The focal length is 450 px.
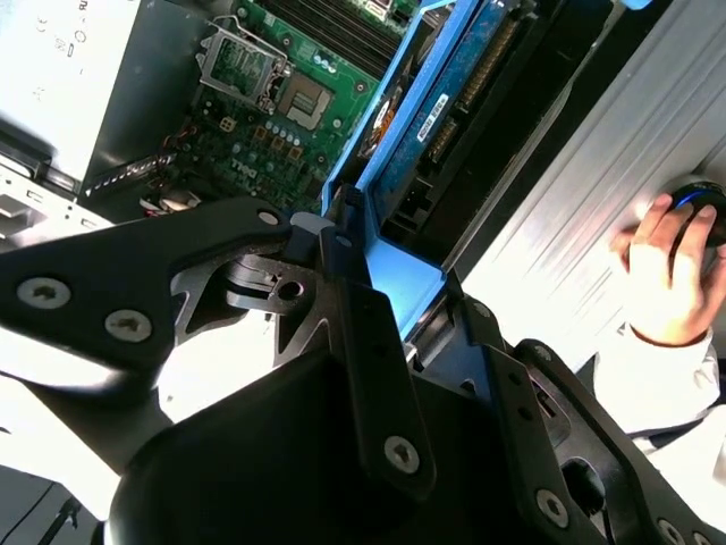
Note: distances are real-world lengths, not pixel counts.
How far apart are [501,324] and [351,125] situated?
28.1 centimetres

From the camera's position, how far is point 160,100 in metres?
0.356

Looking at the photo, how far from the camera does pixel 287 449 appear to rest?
0.066m

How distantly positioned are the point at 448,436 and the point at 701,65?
48.5cm

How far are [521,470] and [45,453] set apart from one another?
73mm

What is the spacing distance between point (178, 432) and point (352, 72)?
1.295 feet

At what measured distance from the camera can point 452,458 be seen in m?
0.078

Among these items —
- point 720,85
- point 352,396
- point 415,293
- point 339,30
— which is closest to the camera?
point 352,396

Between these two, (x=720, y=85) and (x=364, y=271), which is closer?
(x=364, y=271)

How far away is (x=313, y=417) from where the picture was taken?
73mm

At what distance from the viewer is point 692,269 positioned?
1.334 feet

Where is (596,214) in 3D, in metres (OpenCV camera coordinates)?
(0.244, -0.058, 0.464)

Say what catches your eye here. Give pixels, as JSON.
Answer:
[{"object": "bracket", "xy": [393, 148]}]

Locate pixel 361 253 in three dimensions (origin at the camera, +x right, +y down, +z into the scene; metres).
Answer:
(0.000, -0.004, 0.119)

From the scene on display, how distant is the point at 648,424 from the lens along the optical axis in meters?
0.572

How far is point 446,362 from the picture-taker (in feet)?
0.396

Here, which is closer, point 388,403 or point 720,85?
point 388,403

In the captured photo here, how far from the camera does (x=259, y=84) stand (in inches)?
15.85
